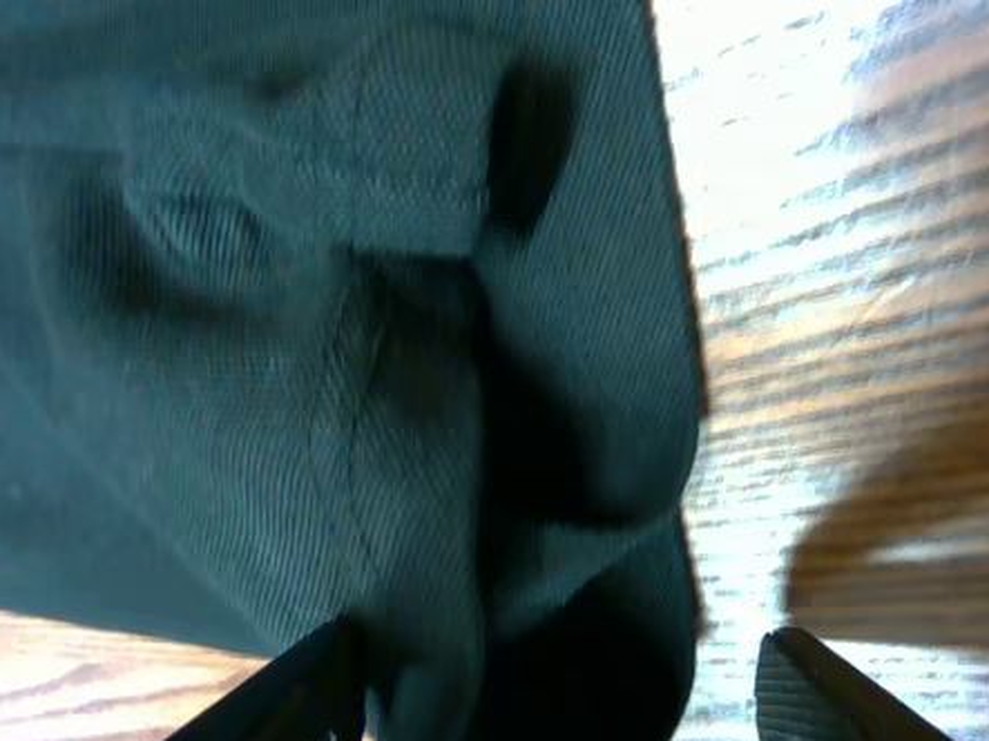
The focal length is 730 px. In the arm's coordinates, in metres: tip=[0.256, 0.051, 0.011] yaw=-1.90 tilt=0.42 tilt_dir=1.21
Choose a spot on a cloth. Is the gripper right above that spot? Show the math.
Cloth: pixel (275, 349)
Spot straight below the gripper: (599, 596)
Offset right in the picture ~ -0.042 m
Offset up in the picture ~ 0.037 m
Picture right, in the arm's axes = (cos(yaw), sin(yaw)) = (cos(-1.90), sin(-1.90)) = (-0.323, -0.946)
Picture up, in the arm's axes = (-sin(yaw), cos(yaw)) = (0.946, -0.323)
Move = offset right * picture right + offset up * picture up = -0.042 * (-0.323, -0.946) + 0.037 * (0.946, -0.323) = (0.049, 0.028) m
Target = tip + move = (0.256, 0.051) + (0.049, 0.028) = (0.305, 0.079) m
Length of the move = sqrt(0.049**2 + 0.028**2) = 0.056 m
Lined up (within 0.02 m)? 0.056 >= 0.02, so no
